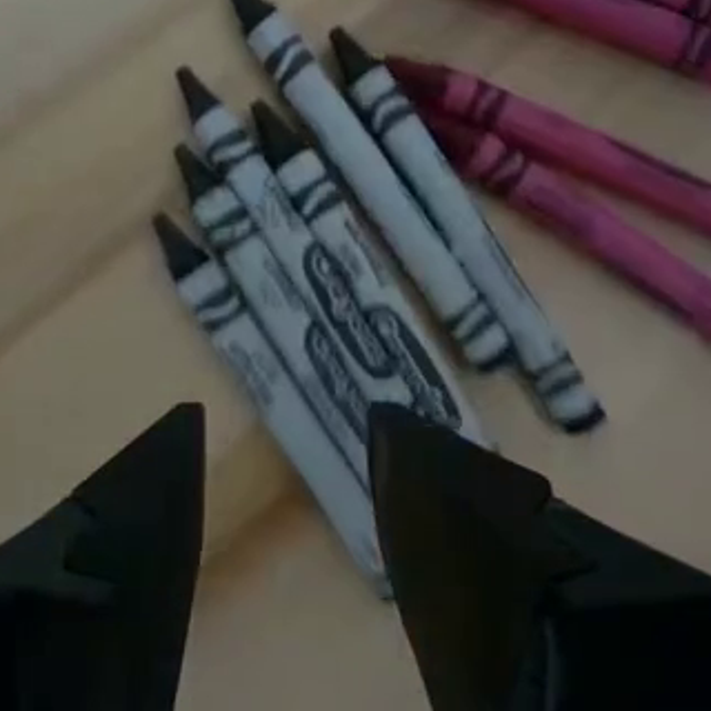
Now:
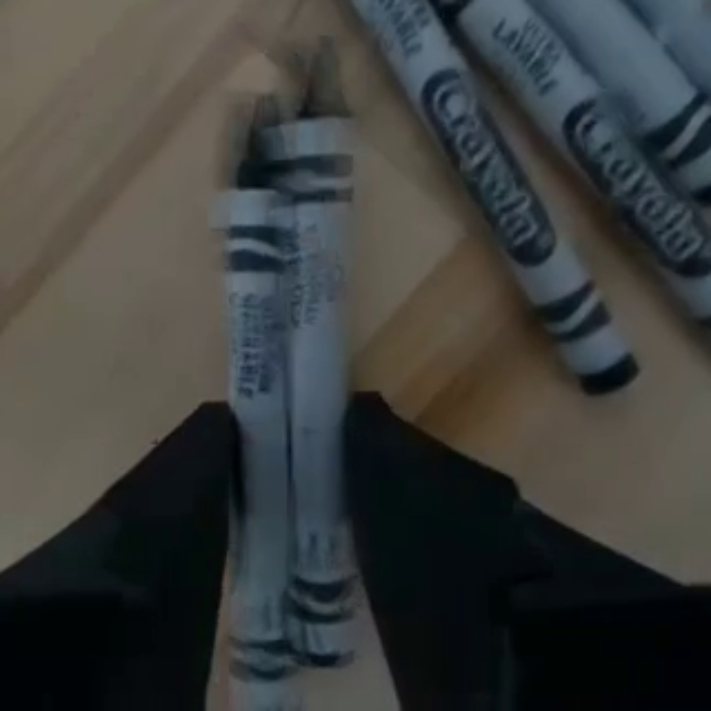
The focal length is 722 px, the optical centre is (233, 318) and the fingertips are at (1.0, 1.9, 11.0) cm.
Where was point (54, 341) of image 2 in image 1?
out of view
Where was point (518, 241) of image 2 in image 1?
[336, 391]
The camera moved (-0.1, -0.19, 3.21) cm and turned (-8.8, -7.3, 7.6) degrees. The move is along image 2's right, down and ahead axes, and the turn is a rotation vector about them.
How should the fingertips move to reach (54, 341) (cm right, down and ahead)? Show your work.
In image 1: out of view, so can't triangulate
Depth by eye ≈ 10.6 cm
Right of the camera = (x - centre x) * depth / focal length = (54 - 233) * 10.6 / 722 = -2.6 cm
Down from the camera = (y - centre y) * depth / focal length = (341 - 318) * 10.6 / 722 = 0.3 cm
From the fingertips = (right, down, depth) - fingertips = (-2.6, 0.3, 10.6) - (1.0, 1.9, 11.0) = (-3.6, -1.6, -0.4) cm
Between the fingers? maybe
